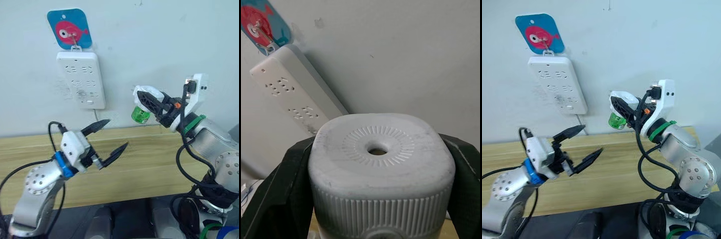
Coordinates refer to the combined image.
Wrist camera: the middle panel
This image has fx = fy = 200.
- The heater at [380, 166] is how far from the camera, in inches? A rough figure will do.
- Roughly 3 in.
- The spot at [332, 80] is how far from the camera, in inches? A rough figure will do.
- Roughly 10 in.
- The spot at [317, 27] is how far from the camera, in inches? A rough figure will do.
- Roughly 9 in.
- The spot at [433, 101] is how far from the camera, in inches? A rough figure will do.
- Roughly 9 in.
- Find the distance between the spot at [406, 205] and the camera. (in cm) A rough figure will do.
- Roughly 6 cm from the viewpoint.
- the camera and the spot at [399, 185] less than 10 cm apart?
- Yes
